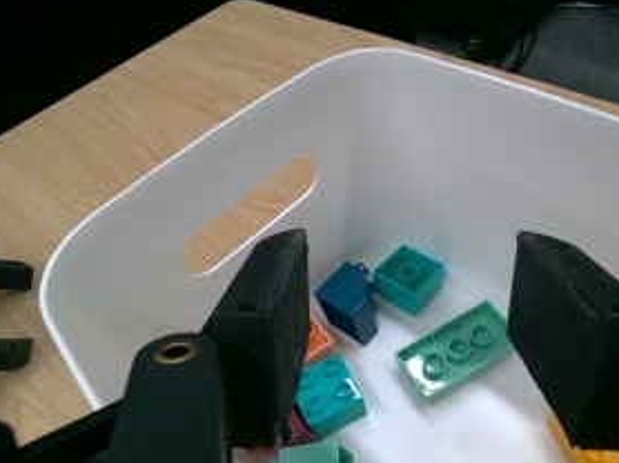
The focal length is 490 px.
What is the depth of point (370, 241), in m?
0.310
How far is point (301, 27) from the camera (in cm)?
56.6
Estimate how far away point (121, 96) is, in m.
0.528
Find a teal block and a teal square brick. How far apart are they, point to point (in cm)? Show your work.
Teal block: pixel (459, 350), depth ≈ 26.9 cm
Teal square brick: pixel (330, 401), depth ≈ 24.9 cm
Offset in the image plane ≈ 7.3 cm
Depth offset = 26.9 - 24.9 = 2.0 cm
Total distance = sqrt(offset in the image plane^2 + depth offset^2) = sqrt(7.3^2 + 2.0^2) = 7.6 cm
